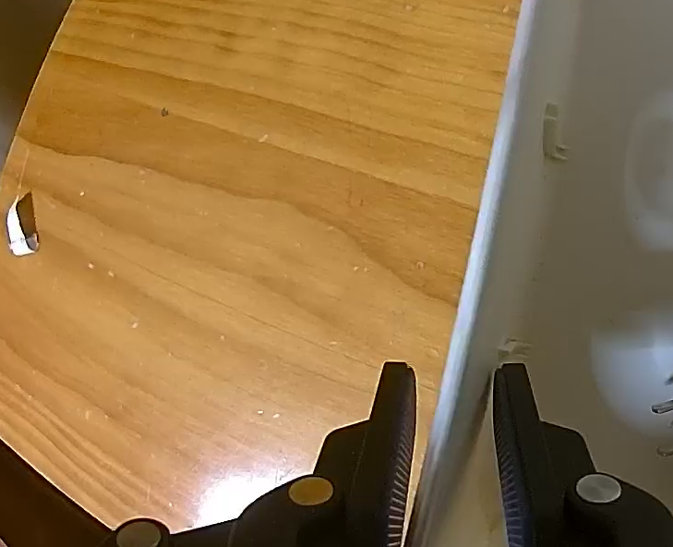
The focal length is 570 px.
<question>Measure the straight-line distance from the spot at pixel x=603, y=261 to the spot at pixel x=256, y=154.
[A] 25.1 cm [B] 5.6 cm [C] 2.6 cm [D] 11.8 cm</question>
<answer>D</answer>
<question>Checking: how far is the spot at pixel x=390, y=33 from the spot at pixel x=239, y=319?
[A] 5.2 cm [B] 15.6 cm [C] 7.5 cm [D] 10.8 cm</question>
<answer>D</answer>
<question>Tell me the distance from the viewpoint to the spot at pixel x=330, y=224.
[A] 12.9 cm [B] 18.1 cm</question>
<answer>B</answer>
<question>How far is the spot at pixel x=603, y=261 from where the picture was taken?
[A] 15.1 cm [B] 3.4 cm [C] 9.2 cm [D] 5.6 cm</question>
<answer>A</answer>
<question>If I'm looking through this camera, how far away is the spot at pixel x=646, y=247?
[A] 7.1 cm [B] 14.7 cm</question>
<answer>B</answer>
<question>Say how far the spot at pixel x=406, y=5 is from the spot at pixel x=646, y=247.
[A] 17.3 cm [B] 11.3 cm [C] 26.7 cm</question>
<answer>B</answer>
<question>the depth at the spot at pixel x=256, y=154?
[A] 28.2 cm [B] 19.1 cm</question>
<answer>B</answer>
